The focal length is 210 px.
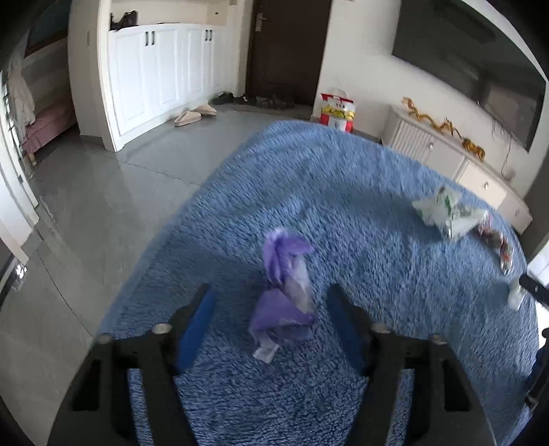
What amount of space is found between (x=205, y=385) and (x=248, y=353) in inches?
1.27

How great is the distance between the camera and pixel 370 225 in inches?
7.22

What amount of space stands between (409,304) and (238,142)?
1.358 m

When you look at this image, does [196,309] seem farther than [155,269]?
No

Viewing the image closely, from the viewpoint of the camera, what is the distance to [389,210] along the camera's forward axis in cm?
20.2

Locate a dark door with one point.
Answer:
(288, 48)

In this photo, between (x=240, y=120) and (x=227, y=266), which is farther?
(x=240, y=120)

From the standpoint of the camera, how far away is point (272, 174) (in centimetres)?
22.0

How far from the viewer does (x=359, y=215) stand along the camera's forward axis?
191 mm

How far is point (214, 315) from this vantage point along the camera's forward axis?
4.62 inches

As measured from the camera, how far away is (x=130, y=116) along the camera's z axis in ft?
3.684

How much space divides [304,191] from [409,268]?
125 millimetres

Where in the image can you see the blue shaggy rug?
(343, 192)

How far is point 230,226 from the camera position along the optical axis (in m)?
0.165

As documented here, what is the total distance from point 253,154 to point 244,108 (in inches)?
74.53

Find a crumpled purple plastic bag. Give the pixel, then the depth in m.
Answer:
(285, 292), 0.109 m

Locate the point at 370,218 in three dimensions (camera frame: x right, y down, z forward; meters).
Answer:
(0.096, -0.012, 0.190)

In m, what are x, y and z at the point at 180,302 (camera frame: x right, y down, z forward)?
(-0.058, 0.045, 0.120)

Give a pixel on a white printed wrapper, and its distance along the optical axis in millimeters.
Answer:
(444, 214), 167 millimeters

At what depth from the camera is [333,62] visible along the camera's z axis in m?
1.171

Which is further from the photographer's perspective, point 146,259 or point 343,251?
point 343,251
